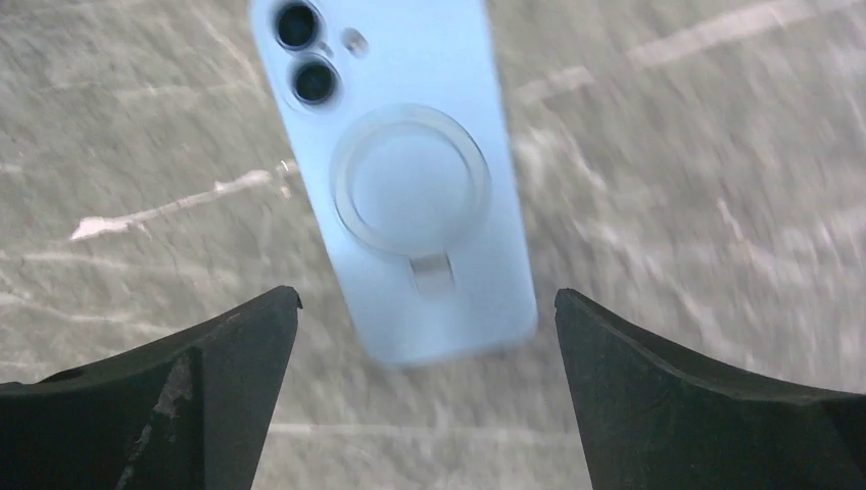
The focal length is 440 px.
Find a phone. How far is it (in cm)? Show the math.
Location: (380, 65)
Opposite edges: (306, 187), (510, 151)
Size in pixels = sqrt((510 - 306)**2 + (187 - 151)**2) = 207 px
Actual size ~ 7.5 cm
Depth = focal length * actual size / size in pixels = 440 * 7.5 / 207 = 15.9 cm
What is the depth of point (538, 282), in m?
0.190
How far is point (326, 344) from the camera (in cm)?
19.8
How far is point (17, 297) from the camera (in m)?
0.185
